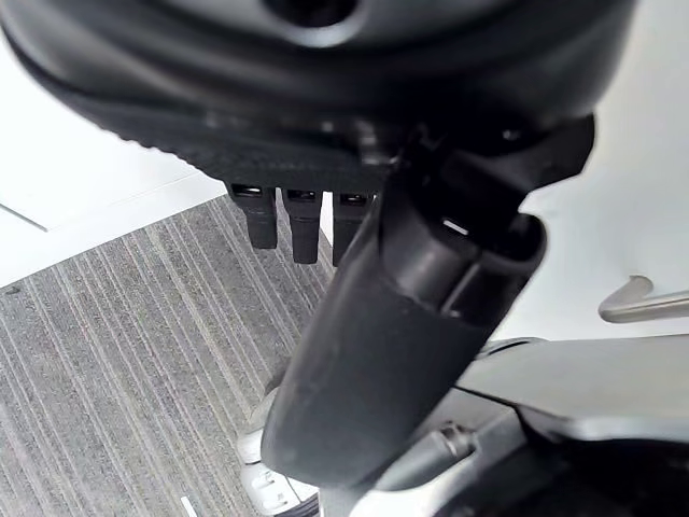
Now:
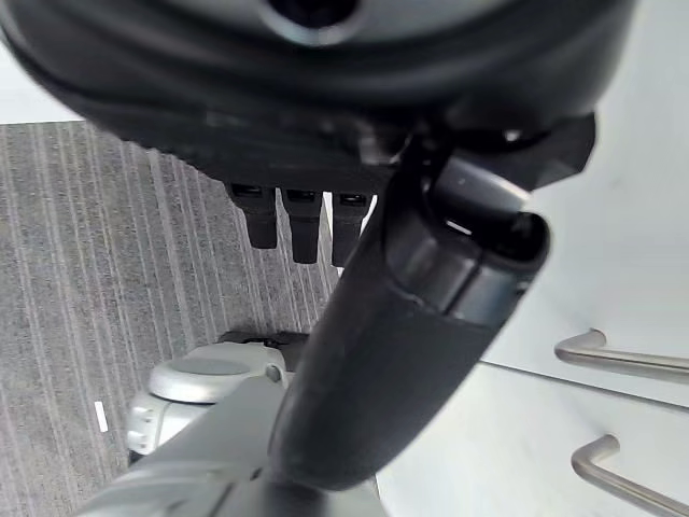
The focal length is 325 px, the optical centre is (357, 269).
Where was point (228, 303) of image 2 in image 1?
[271, 364]
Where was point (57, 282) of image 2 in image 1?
[116, 397]
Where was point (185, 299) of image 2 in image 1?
[231, 374]
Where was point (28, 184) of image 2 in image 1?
[66, 319]
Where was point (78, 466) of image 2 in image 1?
out of view
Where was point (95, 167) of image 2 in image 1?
[118, 283]
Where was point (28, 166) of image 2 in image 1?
[61, 303]
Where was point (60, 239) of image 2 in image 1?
[107, 357]
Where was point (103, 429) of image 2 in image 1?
out of view
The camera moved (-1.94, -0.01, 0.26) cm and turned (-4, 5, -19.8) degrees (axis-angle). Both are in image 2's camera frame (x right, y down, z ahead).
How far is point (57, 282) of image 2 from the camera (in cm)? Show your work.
Match in image 1: (116, 397)
Lens distortion: small
With the camera's turn undone = (116, 397) rotated by (4, -5, 19.8) degrees = (46, 282)
Disparity in x = 46 - 57 = -11 px
Pixels from centre = 46 - 357 = -311 px
Depth = (focal length · move right - pixels from centre · move ahead) / disparity = (325 · (-1.94) - (-311) · 0.26) / (-11) = (-630.5 - (-80.86)) / (-11) = -549.64 / (-11) = 50.0 cm
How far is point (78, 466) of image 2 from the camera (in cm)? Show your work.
Match in image 1: out of view, so can't triangulate
Depth ≈ 49.1 cm
